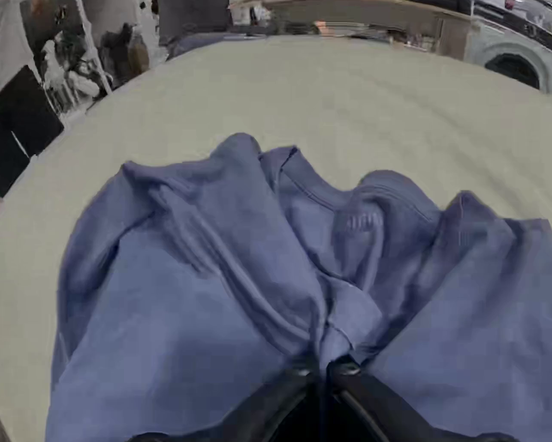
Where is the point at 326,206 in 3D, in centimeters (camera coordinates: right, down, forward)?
(3.5, -1.0, 16.9)

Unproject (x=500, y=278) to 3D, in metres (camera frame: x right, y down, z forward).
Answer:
(0.152, 0.037, 0.115)

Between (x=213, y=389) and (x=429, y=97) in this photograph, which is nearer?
(x=213, y=389)

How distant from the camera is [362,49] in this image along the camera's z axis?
511mm

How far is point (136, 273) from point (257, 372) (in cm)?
12.1

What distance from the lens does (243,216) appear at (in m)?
0.165

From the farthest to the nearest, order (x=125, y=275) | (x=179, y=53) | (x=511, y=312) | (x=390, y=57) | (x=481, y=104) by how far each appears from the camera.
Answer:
(x=179, y=53) → (x=390, y=57) → (x=481, y=104) → (x=125, y=275) → (x=511, y=312)

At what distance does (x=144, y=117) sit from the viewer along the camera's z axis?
1.050 ft

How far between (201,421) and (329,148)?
22.4 centimetres

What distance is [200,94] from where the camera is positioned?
1.109ft

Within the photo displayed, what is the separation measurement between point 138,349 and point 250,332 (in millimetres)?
91

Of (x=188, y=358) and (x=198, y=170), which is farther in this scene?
(x=198, y=170)

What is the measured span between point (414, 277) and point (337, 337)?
0.061 metres

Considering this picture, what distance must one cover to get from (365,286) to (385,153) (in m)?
0.114

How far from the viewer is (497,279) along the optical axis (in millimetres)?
116

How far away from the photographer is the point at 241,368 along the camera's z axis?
13.3 cm

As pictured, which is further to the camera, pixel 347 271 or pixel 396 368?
pixel 347 271

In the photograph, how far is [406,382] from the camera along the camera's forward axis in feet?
0.343

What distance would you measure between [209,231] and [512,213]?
22.8 centimetres

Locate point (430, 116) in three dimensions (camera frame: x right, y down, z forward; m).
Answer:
(0.172, -0.128, 0.229)

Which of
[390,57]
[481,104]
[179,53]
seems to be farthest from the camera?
[179,53]

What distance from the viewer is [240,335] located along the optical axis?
0.143 m

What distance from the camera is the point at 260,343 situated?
0.456ft
